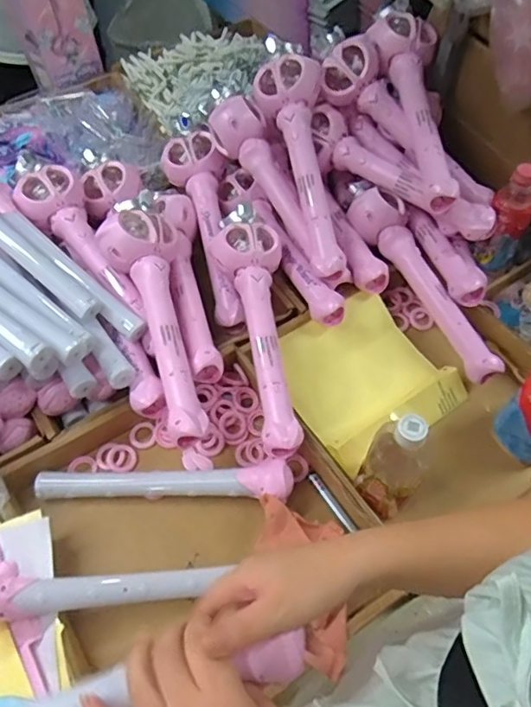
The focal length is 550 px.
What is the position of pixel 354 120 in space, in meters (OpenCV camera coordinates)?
(0.142, -0.374, 0.876)

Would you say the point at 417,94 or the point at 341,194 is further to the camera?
the point at 341,194

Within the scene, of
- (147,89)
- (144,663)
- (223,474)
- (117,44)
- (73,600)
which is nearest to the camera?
(144,663)

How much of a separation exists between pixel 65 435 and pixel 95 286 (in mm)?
197

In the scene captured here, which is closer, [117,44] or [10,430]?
[10,430]

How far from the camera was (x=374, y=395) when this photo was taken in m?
0.774

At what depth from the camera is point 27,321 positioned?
24.92 inches

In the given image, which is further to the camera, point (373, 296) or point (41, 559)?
point (373, 296)

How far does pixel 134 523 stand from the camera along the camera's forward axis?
66.4cm

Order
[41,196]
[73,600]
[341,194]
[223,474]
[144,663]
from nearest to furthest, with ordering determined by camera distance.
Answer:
[144,663] < [73,600] < [223,474] < [41,196] < [341,194]

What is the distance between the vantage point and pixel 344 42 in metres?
0.799

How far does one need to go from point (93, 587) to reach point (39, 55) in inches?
37.40

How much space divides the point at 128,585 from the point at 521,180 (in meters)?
0.703

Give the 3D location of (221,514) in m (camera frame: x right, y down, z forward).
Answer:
(-0.054, 0.199, 0.675)

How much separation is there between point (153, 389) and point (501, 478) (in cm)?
46.6

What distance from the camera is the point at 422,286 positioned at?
2.630ft

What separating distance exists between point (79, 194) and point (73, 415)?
33.5cm

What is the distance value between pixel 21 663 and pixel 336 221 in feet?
2.263

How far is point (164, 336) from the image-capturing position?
26.82 inches

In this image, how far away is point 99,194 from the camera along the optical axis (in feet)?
2.712

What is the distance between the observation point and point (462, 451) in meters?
0.731

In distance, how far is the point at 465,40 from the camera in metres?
0.816

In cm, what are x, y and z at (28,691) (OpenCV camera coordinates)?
(-23.4, 33.4, 53.9)
